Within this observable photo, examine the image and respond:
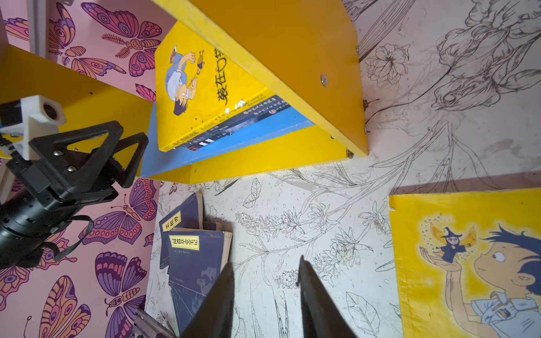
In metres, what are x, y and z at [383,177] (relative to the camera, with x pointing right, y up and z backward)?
(0.156, -0.016, -0.251)

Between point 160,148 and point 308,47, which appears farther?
point 160,148

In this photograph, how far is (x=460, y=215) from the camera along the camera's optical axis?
188 mm

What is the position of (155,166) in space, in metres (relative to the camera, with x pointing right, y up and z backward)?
(-0.247, -0.005, -0.429)

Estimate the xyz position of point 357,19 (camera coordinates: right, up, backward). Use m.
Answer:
(0.154, 0.228, -0.318)

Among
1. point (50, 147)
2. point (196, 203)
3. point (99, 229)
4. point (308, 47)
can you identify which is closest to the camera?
point (308, 47)

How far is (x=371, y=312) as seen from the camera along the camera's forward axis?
22.9cm

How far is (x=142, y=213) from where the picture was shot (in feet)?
2.526

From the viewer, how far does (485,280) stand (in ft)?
0.554

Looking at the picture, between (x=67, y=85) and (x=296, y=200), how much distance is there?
53.8cm

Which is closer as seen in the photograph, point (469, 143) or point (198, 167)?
point (469, 143)

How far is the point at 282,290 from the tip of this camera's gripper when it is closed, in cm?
26.8

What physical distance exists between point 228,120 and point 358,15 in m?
0.297

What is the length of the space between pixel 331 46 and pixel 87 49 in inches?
29.40

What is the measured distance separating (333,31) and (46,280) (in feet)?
3.016

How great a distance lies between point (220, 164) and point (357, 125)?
0.342m

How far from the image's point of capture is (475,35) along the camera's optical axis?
0.707 ft

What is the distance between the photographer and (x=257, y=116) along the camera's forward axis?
0.661 feet

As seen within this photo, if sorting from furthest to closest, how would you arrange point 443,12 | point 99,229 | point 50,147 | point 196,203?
1. point 99,229
2. point 196,203
3. point 443,12
4. point 50,147

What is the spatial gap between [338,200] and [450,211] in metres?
0.120

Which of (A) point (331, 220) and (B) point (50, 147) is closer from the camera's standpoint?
(B) point (50, 147)

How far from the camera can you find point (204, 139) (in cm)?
25.8

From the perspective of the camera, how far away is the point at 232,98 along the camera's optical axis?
0.552 ft

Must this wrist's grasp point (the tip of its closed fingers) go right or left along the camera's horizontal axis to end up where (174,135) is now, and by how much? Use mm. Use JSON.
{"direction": "left", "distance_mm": 115}

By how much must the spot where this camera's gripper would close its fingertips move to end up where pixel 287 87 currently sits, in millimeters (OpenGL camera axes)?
(16, 99, -34)

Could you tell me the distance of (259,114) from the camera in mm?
197

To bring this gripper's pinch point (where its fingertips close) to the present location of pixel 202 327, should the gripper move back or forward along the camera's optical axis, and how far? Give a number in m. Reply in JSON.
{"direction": "back", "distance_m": 0.035}
